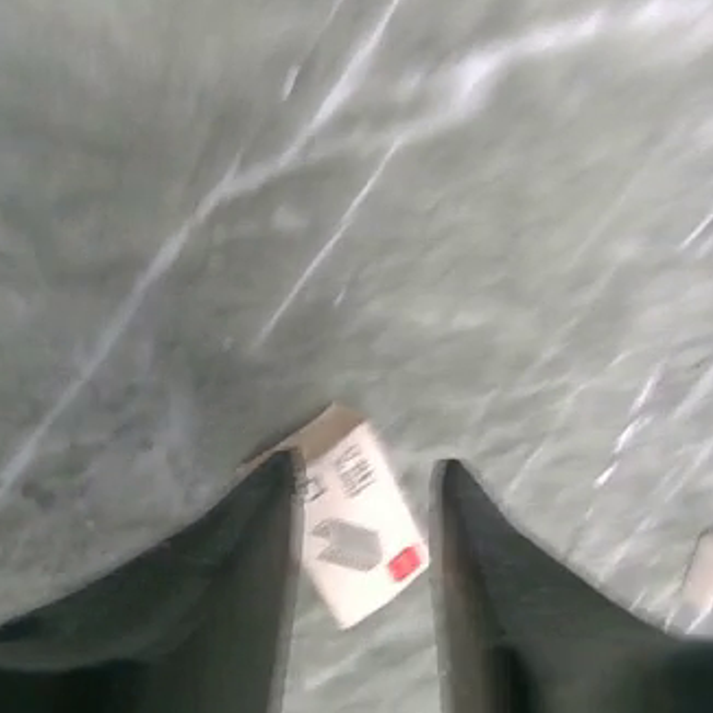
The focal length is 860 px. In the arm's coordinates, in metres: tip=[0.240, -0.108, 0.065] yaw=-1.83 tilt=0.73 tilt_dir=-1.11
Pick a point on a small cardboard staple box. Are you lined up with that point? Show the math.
Small cardboard staple box: pixel (361, 543)
Going straight down, the gripper lands at: (230, 356)
Error right in the picture ≈ 0.025 m
Error up in the picture ≈ -0.051 m
Picture right, in the arm's axes = (cos(yaw), sin(yaw)) = (cos(-1.83), sin(-1.83)) = (-0.256, -0.967)
Picture up, in the arm's axes = (-sin(yaw), cos(yaw)) = (0.967, -0.256)
Move = error right * picture right + error up * picture up = 0.025 * (-0.256, -0.967) + (-0.051) * (0.967, -0.256) = (-0.056, -0.011) m
Target = tip + move = (0.240, -0.108) + (-0.056, -0.011) = (0.184, -0.119) m
Length of the move = sqrt((-0.056)^2 + (-0.011)^2) = 0.057 m
Lined up (within 0.02 m)? 0.057 >= 0.02, so no
